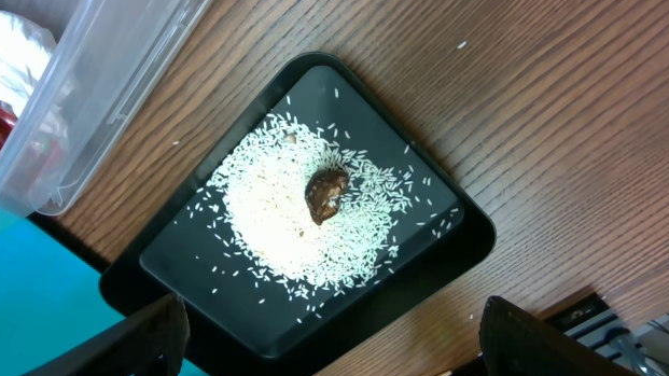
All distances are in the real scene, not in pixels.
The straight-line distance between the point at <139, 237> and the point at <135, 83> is 5.3 in.
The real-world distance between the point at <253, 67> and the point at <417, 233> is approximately 7.1 in.
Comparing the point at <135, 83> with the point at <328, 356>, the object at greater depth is the point at <328, 356>.
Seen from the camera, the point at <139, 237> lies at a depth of 12.1 in.
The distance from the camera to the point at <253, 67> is 9.8 in.
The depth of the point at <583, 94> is 9.5 in.
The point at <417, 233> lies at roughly 11.3 in from the camera.
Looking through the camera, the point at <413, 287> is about 11.3 in away.
